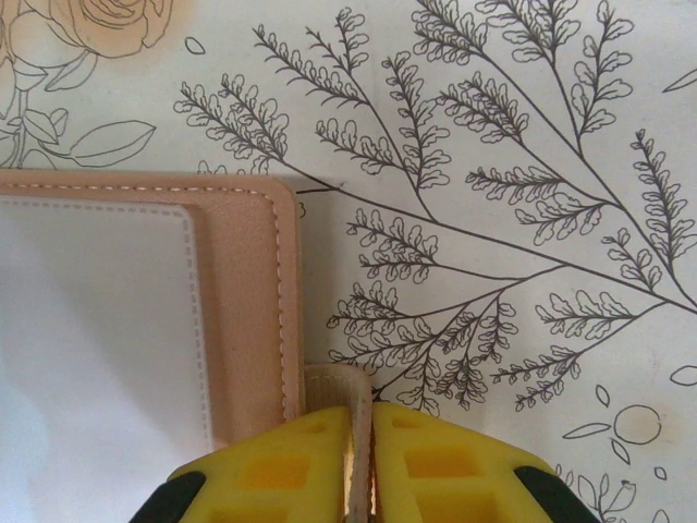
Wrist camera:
[request] How far away from the viewer does the card holder at pixel x=150, y=354 sit?
A: 0.160 metres
B: 0.084 metres
[reply] B
[request] For the fingers to point straight at the card holder at pixel x=150, y=354, how much horizontal and vertical travel is needed?
A: right by 0.041 metres; up by 0.019 metres
B: left by 0.041 metres; up by 0.019 metres
[reply] B
